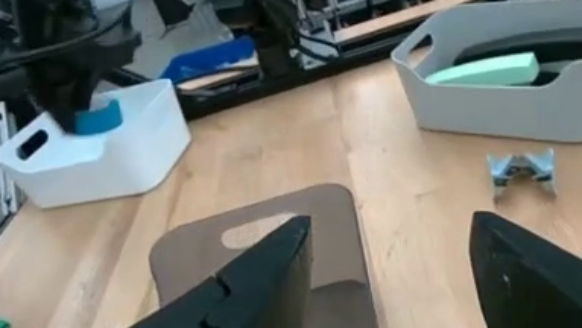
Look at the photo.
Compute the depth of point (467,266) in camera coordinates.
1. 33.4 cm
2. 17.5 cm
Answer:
1
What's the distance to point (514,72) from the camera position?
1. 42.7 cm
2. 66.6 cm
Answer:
1
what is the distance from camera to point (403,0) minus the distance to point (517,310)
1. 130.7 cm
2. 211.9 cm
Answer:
2
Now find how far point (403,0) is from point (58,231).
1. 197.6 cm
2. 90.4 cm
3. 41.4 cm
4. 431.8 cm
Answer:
1
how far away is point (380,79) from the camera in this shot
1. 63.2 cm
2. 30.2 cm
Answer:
1
